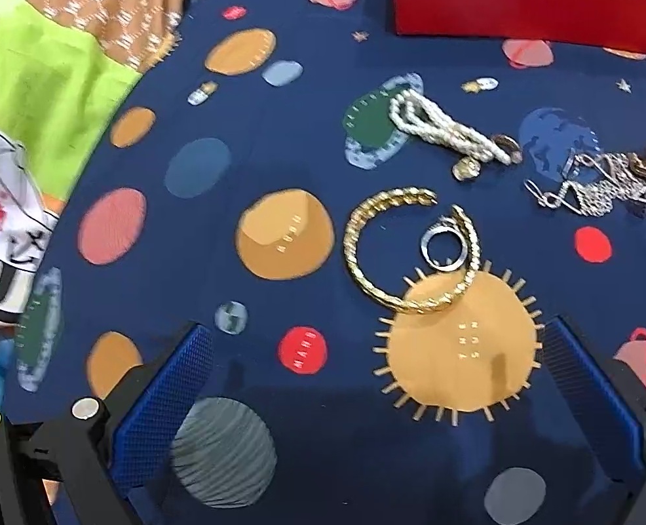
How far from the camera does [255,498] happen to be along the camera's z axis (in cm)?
14.2

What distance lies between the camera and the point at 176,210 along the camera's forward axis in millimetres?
208

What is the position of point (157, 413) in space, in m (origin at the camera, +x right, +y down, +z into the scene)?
(-0.040, 0.037, 0.086)

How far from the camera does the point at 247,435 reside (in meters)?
0.153

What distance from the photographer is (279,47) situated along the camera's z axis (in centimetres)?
25.5

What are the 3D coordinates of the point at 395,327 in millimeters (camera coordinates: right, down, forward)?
(29, 27, 162)

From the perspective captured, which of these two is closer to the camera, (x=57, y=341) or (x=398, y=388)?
(x=398, y=388)

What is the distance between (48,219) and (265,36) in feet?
0.743

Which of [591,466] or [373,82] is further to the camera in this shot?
[373,82]

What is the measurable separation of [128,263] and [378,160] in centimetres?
14.3

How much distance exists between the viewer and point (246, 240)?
192 millimetres

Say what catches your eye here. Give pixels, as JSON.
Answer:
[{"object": "pearl bracelet", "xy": [443, 126]}, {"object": "gold bangle", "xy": [374, 281]}, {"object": "silver ring", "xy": [443, 246]}]

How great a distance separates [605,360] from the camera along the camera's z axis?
7.8 cm

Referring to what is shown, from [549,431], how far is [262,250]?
148mm

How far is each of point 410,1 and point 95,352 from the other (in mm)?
272

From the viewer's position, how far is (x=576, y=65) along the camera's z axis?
20.3 cm

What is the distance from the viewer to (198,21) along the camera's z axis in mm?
300

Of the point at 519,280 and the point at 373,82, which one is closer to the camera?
the point at 519,280
